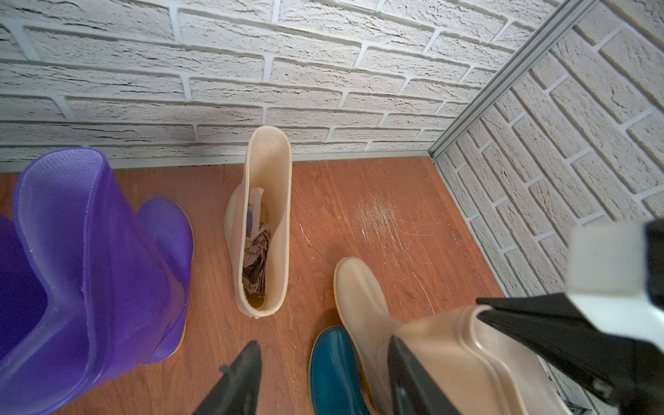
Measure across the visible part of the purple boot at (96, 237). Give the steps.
Actual span ≈ 15.2 cm
Opposite edges: (96, 151), (96, 385)
Span in pixels = 385 - 151 = 234 px
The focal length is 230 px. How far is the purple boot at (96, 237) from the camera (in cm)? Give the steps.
Depth = focal length × actual span / span in pixels = 230 × 15.2 / 234 = 14.9 cm
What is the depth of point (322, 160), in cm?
60.9
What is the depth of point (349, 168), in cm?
62.8
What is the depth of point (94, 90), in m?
0.358
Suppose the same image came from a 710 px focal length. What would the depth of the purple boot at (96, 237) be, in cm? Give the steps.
Depth = focal length × actual span / span in pixels = 710 × 15.2 / 234 = 46.1 cm
